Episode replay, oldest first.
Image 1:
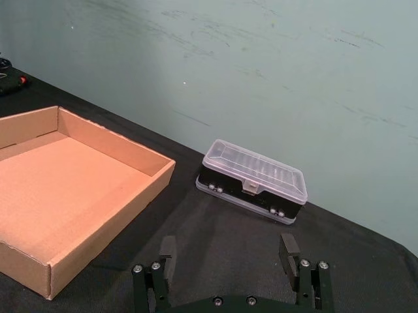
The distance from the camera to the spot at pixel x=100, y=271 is twenty-three centimetres.
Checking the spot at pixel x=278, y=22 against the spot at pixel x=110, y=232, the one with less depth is the spot at pixel x=110, y=232.
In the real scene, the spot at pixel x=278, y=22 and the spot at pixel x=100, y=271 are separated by sixty-one centimetres, point to point.
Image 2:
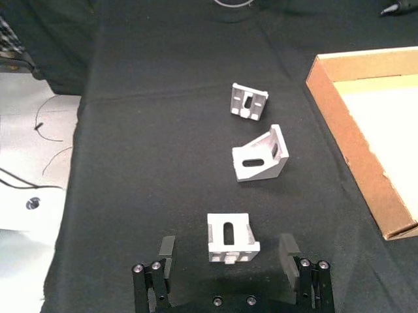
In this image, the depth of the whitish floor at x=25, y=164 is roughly one hundred three centimetres.
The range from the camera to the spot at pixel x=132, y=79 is thirty-two centimetres.
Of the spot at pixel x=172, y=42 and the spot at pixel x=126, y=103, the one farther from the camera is the spot at pixel x=172, y=42.
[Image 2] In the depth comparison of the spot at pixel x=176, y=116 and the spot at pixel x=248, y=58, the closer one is the spot at pixel x=176, y=116.
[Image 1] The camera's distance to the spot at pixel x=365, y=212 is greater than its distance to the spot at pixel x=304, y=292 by fifty-six centimetres.
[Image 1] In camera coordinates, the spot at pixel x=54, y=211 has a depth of twenty-six centimetres.
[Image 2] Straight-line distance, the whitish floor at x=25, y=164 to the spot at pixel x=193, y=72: one hundred one centimetres.
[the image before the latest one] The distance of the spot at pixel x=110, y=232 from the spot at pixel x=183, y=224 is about nine centimetres.
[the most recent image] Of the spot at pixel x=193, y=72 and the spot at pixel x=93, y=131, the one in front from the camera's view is the spot at pixel x=93, y=131.
